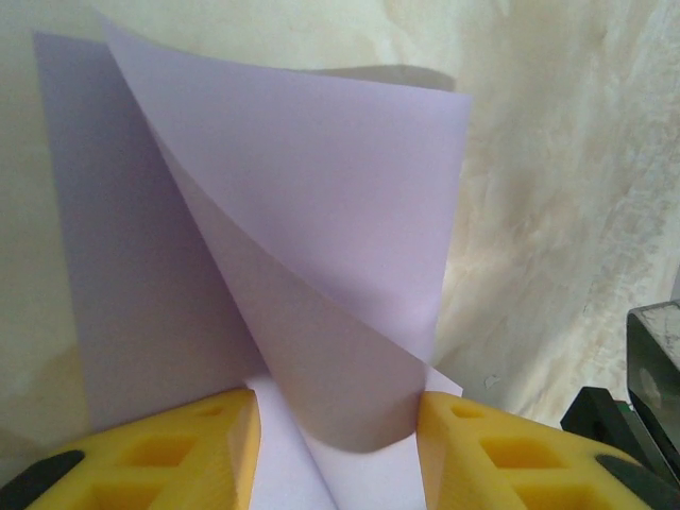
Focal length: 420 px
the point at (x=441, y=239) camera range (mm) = 126
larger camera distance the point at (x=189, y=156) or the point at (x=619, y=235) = point at (x=619, y=235)
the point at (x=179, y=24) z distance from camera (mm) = 65
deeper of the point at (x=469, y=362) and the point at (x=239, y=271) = point at (x=469, y=362)
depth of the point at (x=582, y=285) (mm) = 242
